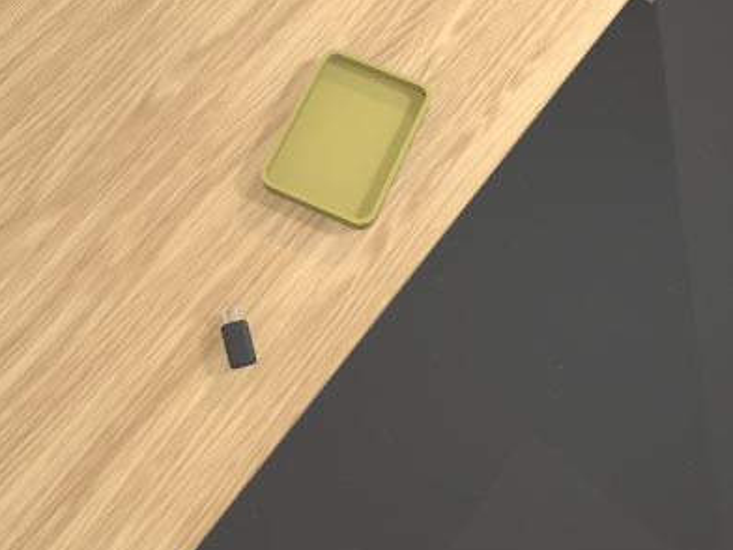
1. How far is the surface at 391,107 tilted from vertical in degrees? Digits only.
90
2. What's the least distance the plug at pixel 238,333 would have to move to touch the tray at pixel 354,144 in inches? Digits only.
4.8
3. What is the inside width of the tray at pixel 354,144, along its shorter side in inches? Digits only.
4.6
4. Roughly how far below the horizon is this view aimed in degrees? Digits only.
74
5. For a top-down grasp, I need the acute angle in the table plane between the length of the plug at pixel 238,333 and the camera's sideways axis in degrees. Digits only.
73
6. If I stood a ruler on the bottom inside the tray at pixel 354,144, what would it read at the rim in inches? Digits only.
0.5
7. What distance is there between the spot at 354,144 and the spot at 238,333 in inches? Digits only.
9.1
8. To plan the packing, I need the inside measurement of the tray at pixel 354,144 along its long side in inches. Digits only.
6.5
